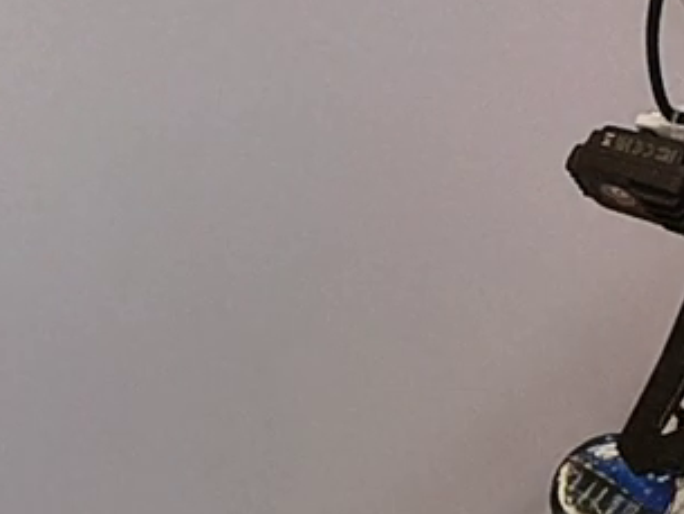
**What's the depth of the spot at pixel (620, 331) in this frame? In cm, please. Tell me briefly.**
Approximately 70.2 cm.

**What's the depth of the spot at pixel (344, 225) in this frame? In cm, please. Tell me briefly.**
Approximately 61.4 cm.

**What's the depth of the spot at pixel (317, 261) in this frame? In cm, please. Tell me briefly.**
Approximately 60.7 cm.

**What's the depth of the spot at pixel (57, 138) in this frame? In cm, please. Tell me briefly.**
Approximately 54.4 cm.

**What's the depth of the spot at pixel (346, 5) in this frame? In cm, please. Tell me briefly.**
Approximately 61.6 cm.

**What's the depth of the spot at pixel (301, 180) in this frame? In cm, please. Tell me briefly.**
Approximately 60.4 cm.

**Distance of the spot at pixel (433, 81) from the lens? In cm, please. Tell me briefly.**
64.0 cm or so.

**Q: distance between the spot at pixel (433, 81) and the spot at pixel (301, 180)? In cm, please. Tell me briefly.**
Best guess: 14.7 cm.

